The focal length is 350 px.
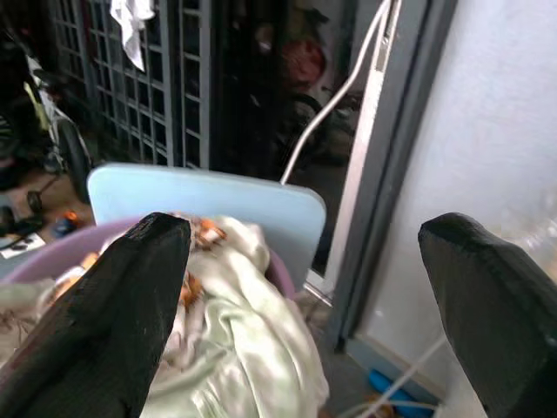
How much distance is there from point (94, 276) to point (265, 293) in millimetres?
303

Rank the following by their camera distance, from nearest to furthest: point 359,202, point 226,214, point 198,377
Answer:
point 198,377 → point 226,214 → point 359,202

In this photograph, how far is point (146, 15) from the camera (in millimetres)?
1263

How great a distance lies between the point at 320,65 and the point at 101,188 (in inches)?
29.70

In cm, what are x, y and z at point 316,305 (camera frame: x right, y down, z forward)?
(13.7, 36.6, 123.8)

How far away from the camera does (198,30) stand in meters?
1.175

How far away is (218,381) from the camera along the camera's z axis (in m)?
0.275

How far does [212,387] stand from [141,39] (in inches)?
56.76

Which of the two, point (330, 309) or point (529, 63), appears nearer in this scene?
point (529, 63)

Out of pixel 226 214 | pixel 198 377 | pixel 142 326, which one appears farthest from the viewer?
pixel 226 214

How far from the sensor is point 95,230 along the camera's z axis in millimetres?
482

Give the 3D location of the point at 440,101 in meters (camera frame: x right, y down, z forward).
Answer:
(0.331, -0.204, 0.706)

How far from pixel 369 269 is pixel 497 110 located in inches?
18.37

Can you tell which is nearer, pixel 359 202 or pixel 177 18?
pixel 359 202

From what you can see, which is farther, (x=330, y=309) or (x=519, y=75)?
(x=330, y=309)

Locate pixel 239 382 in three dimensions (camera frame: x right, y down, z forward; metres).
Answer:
(-0.030, 0.145, 0.278)

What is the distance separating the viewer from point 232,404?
26.4 cm

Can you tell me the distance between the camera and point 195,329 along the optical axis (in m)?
0.327

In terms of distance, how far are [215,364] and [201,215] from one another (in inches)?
11.32

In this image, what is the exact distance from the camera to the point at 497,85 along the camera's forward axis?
63.0 centimetres

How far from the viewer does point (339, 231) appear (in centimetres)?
110.9

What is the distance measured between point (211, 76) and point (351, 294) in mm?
830

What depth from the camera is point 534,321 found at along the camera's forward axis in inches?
2.37
